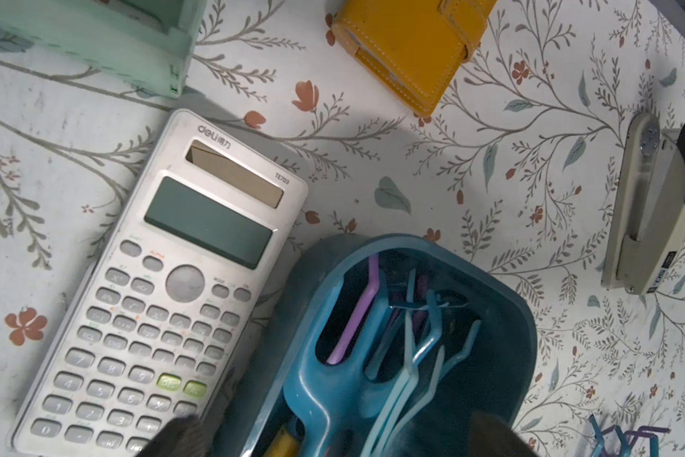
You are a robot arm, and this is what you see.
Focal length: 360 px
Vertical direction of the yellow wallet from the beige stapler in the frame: up
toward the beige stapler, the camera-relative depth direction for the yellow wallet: farther
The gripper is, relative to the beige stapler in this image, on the left.
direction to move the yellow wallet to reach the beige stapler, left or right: right
